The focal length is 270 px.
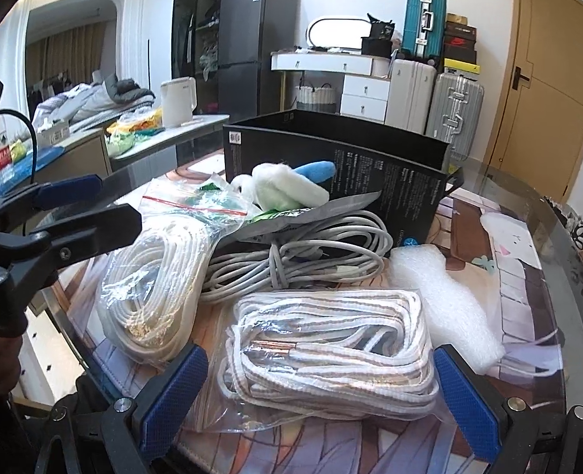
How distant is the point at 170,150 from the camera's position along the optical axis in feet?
1.41

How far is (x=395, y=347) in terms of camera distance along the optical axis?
9.7 cm

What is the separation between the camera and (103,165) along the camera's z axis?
631 mm

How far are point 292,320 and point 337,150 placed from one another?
11.1cm

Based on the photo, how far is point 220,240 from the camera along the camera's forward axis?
14.4 centimetres

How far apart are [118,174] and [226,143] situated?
0.843 feet

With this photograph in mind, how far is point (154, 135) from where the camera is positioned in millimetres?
967

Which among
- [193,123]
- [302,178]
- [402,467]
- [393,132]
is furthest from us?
[193,123]

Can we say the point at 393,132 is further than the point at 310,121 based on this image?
No

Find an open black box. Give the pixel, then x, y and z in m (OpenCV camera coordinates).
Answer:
[343,165], at (0.033, -0.047, 0.171)

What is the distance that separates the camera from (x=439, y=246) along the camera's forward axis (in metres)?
0.20

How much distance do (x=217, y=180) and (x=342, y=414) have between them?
18.0 centimetres

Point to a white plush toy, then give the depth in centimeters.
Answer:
(286, 185), 15.0 centimeters

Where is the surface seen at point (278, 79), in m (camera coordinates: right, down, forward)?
(-0.156, -1.453, 2.179)

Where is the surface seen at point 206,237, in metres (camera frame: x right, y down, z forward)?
(-0.046, 0.000, 0.141)

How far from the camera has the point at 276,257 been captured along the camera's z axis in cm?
14.2

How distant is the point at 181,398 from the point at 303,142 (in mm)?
165

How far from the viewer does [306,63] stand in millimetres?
1823

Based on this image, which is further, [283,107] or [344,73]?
[283,107]
